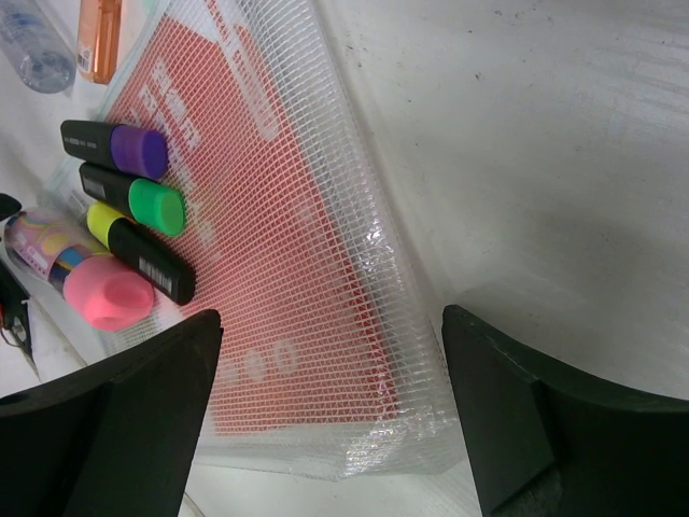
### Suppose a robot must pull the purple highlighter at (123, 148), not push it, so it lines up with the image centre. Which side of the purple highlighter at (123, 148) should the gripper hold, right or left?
Right

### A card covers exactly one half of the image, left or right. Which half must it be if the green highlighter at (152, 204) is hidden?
Left

